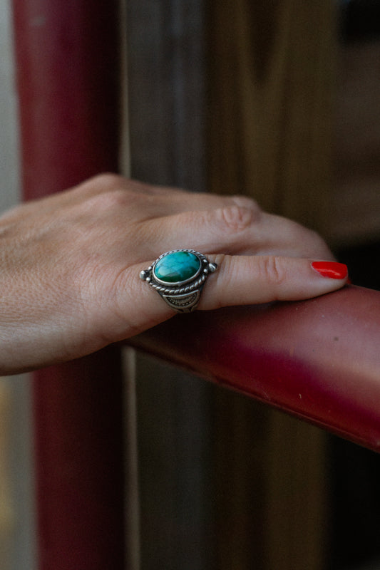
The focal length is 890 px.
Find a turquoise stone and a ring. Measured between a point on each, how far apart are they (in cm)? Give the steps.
Turquoise stone: pixel (177, 267), depth ~ 29.4 cm
Ring: pixel (179, 277), depth ~ 29.1 cm
Difference in the image plane ~ 0.3 cm
Depth difference = 29.4 - 29.1 = 0.3 cm
Total distance = sqrt(difference in the image plane**2 + depth difference**2) = sqrt(0.3**2 + 0.3**2) = 0.4 cm
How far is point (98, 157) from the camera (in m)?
0.435
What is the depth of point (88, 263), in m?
0.322
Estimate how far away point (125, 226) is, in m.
0.338
